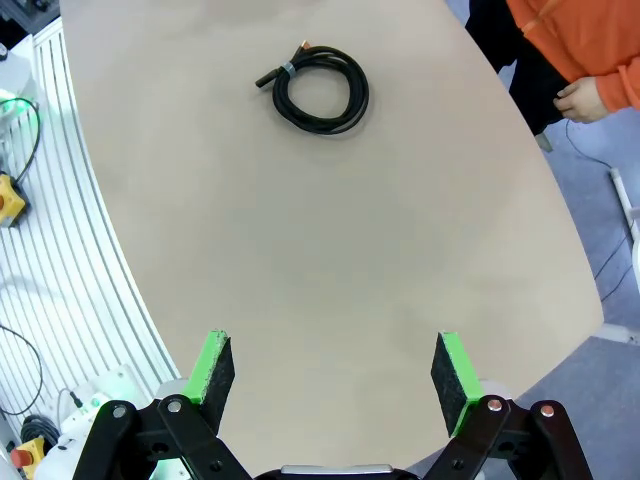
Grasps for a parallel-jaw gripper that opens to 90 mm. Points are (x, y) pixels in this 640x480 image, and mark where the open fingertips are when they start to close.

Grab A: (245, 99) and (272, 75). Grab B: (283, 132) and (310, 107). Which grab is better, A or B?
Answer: B

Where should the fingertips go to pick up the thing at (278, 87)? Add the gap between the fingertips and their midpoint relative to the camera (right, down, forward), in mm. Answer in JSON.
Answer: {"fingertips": [[341, 94], [374, 98]], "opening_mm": 45, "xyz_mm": [48, -200, 455]}

